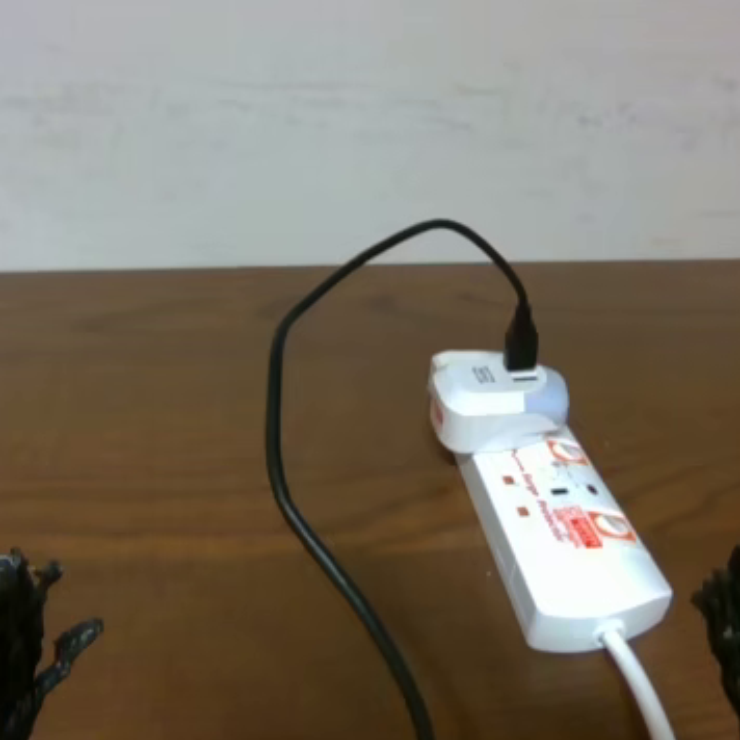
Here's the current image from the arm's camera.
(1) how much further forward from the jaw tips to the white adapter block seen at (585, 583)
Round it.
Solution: 14 centimetres
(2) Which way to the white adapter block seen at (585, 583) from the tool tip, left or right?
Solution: right
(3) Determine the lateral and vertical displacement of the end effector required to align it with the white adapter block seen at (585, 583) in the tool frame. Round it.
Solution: right 9 centimetres, down 12 centimetres
